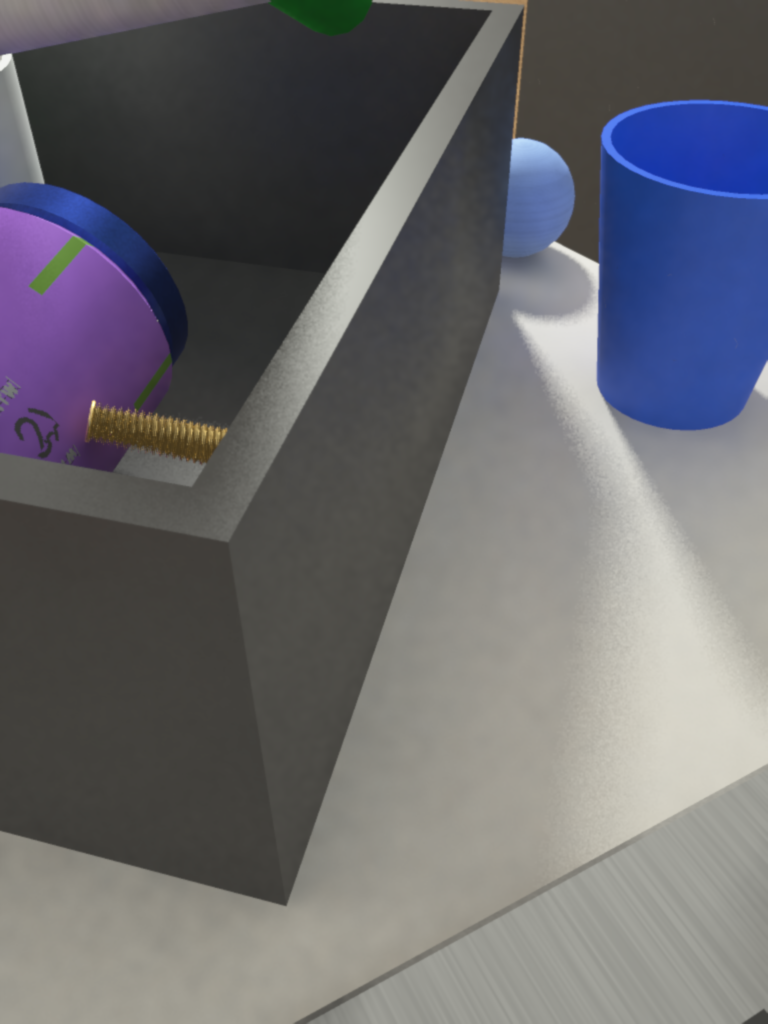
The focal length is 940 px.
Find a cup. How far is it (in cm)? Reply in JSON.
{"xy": [683, 262], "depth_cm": 30.5}
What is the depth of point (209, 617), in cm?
15.5
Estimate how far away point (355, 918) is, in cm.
22.0
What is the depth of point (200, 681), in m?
0.168
